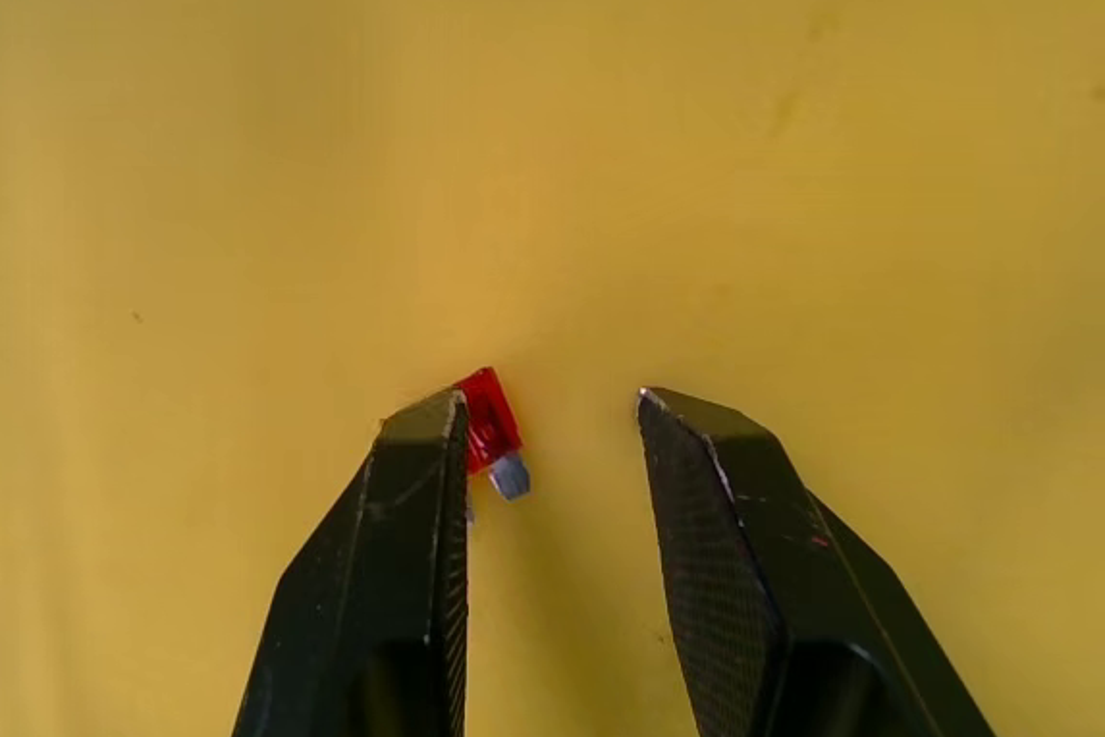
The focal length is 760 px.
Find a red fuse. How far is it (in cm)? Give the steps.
Location: (494, 442)
Edges: (477, 371), (503, 496)
Span in pixels = √((503 − 477)² + (496 − 371)²) = 128 px
True span ≈ 1.8 cm
Distance from the camera = focal length × true span / span in pixels = 760 × 1.8 / 128 = 10.7 cm
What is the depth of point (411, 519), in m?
0.07
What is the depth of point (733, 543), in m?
0.07
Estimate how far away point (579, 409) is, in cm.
10.3
